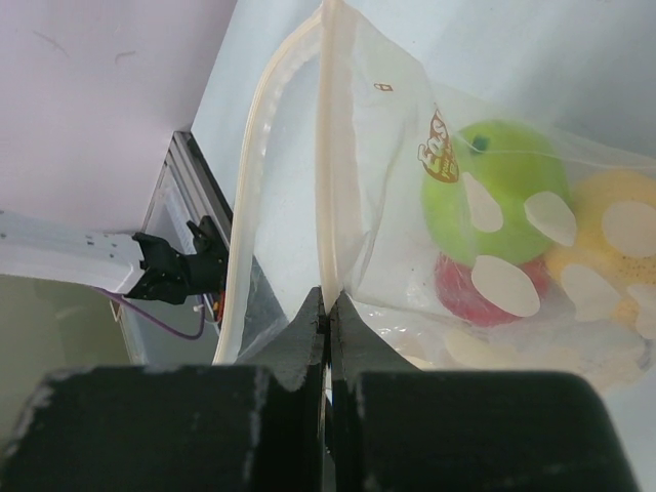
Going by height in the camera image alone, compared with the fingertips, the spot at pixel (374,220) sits higher.
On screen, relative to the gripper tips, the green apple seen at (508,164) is higher.
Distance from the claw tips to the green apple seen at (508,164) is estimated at 21.6 centimetres.
